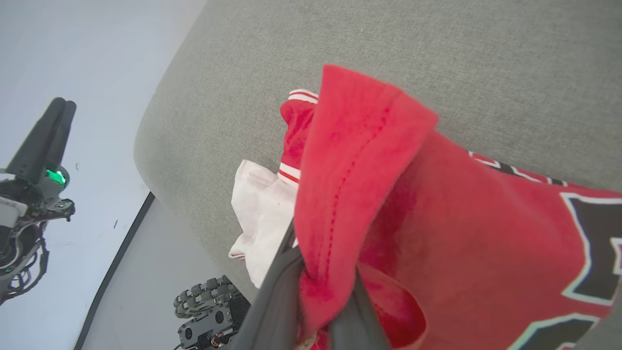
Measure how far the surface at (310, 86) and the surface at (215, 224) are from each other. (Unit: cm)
19.1
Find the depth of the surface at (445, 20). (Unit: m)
0.202
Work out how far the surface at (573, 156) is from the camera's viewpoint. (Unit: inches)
5.5
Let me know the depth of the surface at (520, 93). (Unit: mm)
161
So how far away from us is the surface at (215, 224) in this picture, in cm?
28.4
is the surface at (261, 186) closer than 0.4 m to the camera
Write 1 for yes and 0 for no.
1
